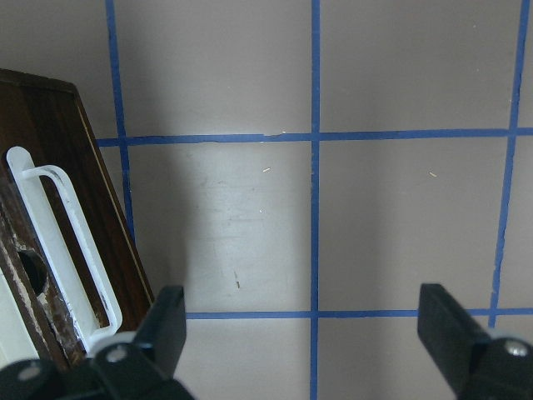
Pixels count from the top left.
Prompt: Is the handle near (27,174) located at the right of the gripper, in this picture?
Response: no

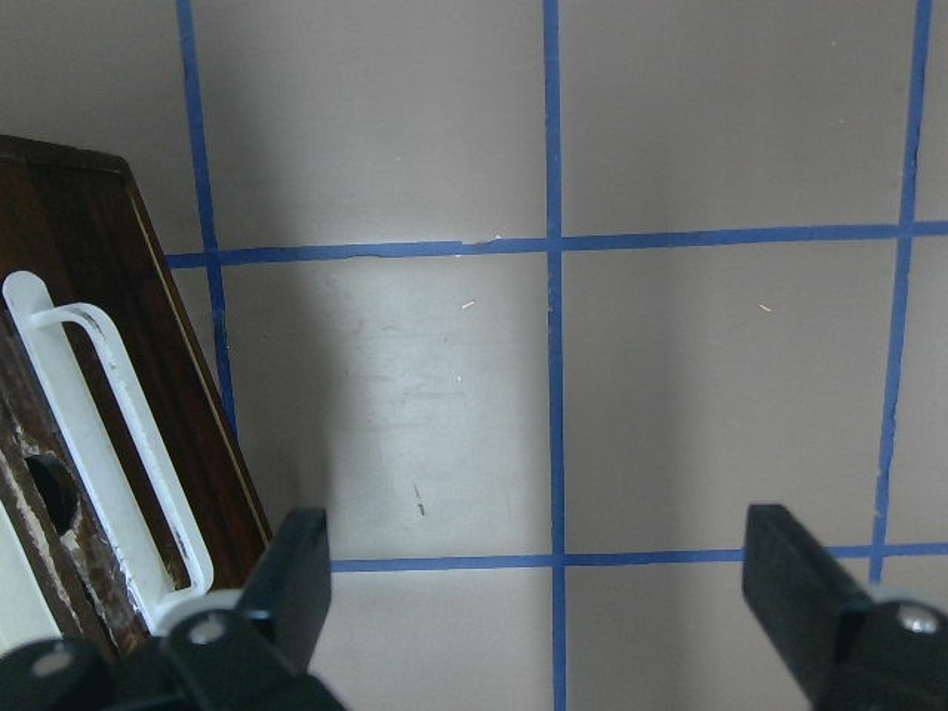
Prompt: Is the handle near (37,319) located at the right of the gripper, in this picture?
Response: no

